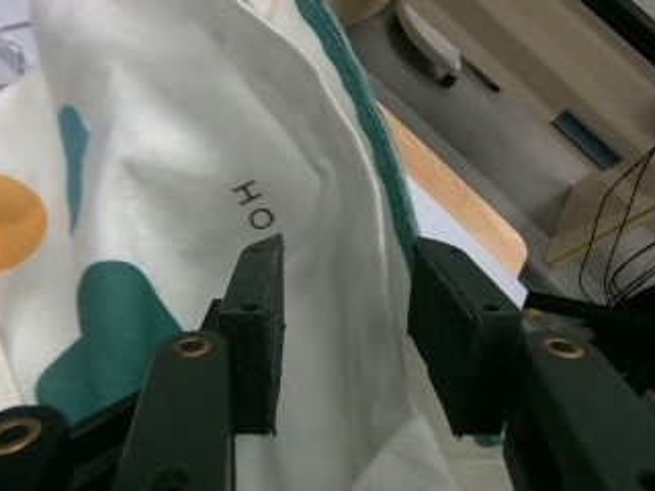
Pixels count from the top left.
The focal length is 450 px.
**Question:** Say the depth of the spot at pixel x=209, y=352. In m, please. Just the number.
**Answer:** 0.07

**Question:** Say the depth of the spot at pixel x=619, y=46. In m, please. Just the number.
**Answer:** 1.14

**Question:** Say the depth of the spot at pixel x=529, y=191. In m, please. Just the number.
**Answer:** 1.73

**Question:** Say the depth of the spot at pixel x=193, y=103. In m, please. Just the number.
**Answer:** 0.17

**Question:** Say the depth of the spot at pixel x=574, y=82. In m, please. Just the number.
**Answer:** 1.24

